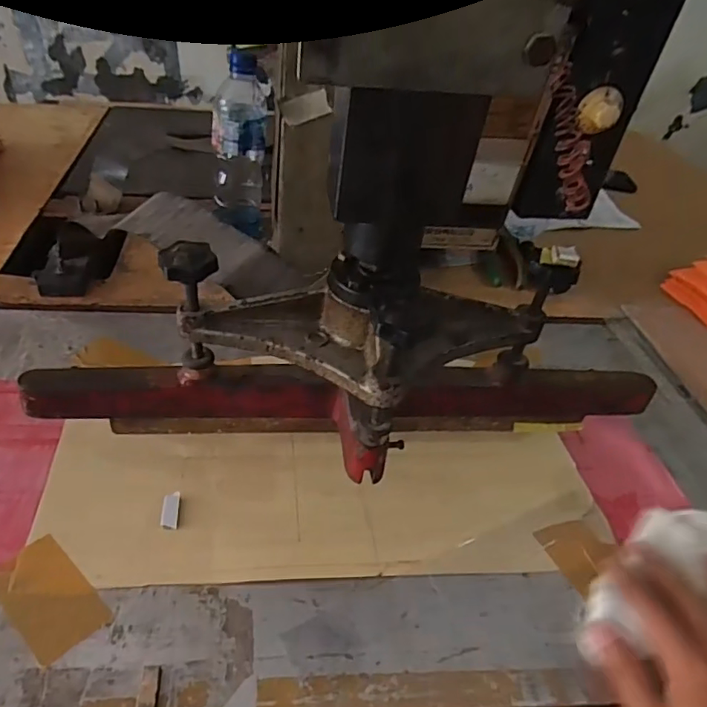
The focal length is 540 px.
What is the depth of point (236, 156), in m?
0.661
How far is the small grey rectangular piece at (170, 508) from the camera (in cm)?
40.8
